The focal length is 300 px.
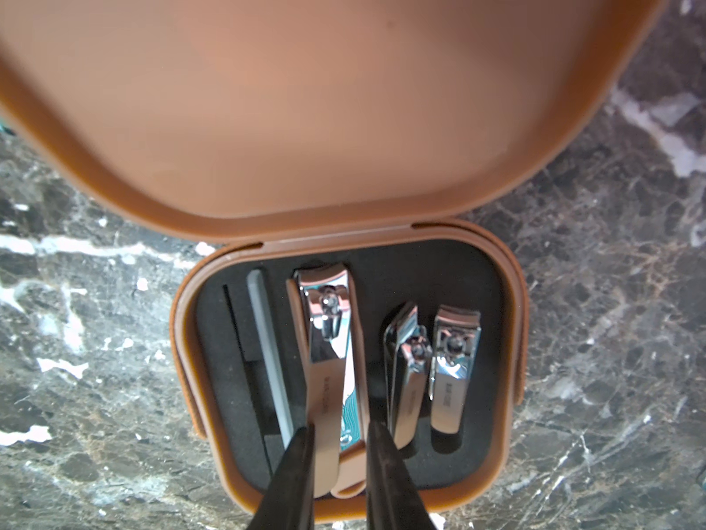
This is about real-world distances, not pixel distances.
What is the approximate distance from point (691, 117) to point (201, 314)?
0.162 meters

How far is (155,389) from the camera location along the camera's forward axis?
0.116 m

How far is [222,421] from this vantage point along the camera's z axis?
104 mm

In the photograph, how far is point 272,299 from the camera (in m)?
0.089

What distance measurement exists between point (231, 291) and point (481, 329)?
0.080 metres

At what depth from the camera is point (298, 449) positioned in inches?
3.08

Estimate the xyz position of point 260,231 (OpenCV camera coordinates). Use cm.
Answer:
(-2.6, -0.9, 8.2)

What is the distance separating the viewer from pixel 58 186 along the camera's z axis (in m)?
0.092

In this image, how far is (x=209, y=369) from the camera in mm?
96

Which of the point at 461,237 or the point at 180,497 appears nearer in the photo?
the point at 461,237

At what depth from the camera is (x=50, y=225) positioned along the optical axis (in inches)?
3.75

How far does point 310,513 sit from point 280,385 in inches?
1.34

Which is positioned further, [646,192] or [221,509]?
[221,509]

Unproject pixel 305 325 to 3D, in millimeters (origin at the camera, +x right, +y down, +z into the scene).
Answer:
(-15, 17, 89)

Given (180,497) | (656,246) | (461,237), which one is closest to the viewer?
(461,237)

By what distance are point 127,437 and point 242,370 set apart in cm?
7.6

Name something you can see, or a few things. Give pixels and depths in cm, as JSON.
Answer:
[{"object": "file", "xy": [269, 358], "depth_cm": 9.4}, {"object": "large clipper", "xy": [331, 358], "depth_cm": 9.0}, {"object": "brown case", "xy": [514, 358], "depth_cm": 9.8}]

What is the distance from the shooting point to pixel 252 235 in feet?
0.268
